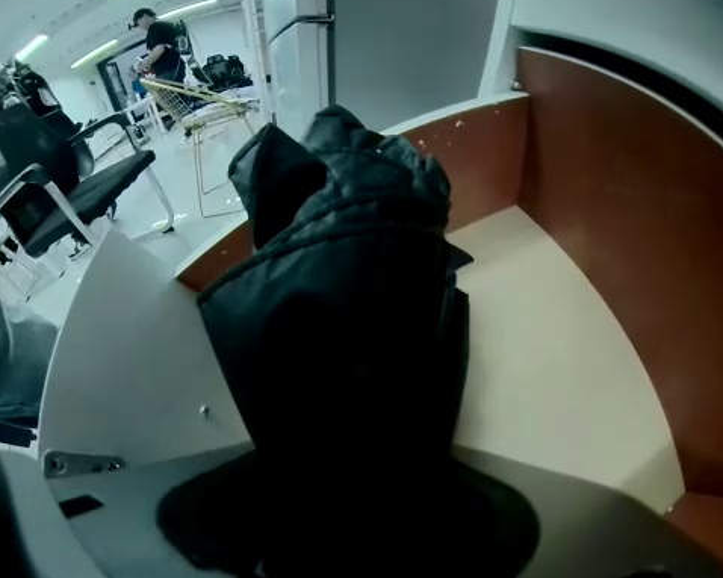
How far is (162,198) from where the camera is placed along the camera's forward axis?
34.69 inches

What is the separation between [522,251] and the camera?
0.160m

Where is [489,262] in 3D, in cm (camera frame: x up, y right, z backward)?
(2.2, 9.7, -16.5)

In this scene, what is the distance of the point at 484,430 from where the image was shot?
108 mm

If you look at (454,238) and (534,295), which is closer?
(534,295)

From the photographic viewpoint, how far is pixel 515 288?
0.488 feet

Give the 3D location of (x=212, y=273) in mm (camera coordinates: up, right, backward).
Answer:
(14, -102, -142)

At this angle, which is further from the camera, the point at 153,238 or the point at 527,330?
the point at 153,238

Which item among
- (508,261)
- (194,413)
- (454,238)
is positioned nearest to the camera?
(194,413)

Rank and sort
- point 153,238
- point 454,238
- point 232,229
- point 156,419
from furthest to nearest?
point 153,238, point 454,238, point 232,229, point 156,419

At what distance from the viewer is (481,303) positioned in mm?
150

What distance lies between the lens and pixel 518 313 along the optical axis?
139mm

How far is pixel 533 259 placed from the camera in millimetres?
155

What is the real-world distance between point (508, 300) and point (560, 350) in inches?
1.87

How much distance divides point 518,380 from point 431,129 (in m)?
0.155

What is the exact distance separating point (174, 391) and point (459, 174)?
220mm

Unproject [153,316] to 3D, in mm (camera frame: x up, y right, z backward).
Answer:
(-12, -121, -104)

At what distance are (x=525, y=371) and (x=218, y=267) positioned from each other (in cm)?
20.9

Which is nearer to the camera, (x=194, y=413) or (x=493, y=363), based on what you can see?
(x=194, y=413)

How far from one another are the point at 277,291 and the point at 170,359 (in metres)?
0.092

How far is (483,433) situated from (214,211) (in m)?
1.361

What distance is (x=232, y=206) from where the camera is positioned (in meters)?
1.083

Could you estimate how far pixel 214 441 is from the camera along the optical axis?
0.321 ft
